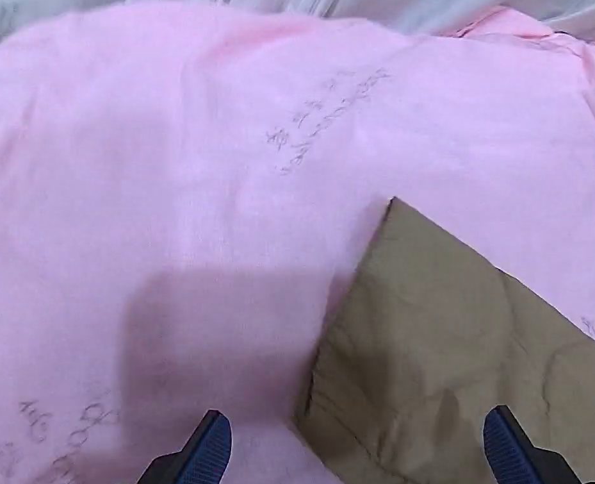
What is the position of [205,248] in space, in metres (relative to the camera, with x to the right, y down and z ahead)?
(-0.032, 0.002, 0.135)

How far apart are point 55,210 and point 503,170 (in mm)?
214

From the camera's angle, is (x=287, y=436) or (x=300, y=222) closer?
(x=287, y=436)

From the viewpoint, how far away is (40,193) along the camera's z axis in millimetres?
129

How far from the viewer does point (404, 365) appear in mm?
122

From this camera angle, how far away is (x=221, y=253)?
0.136 m

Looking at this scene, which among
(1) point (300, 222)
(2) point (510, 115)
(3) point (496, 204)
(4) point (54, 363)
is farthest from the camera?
(2) point (510, 115)

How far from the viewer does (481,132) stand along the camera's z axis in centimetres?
20.6

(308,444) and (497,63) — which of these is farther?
(497,63)

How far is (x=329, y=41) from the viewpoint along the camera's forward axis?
8.45 inches

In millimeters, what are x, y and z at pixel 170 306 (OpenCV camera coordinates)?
(-41, 19, 122)

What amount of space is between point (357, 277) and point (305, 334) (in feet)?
0.087

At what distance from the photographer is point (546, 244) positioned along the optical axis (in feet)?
0.596

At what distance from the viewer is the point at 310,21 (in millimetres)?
222

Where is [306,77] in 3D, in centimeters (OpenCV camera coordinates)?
(0.2, -8.5, 19.3)

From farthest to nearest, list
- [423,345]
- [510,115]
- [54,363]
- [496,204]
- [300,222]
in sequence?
[510,115], [496,204], [300,222], [423,345], [54,363]

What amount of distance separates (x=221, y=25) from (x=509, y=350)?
0.220m

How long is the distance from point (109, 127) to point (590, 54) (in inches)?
14.62

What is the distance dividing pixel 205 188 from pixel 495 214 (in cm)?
13.8

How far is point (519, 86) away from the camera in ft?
0.754

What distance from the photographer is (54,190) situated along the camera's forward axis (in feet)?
0.430

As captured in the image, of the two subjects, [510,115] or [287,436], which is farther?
[510,115]

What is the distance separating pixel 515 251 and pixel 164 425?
6.77 inches
